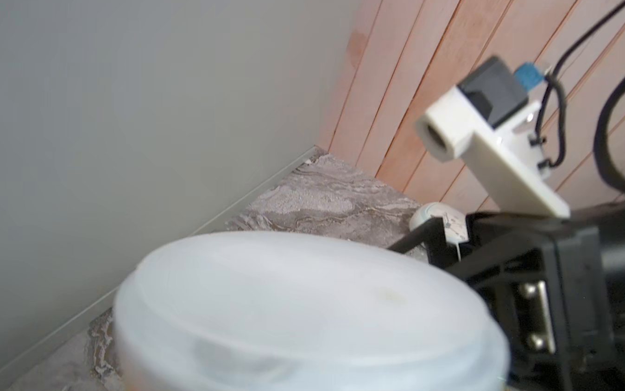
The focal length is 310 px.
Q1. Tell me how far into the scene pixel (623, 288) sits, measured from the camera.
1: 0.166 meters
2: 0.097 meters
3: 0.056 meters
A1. 1

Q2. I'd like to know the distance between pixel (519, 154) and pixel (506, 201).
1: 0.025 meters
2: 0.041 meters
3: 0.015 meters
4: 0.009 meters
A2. 1

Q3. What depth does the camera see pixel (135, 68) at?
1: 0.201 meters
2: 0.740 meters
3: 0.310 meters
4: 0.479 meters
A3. 1

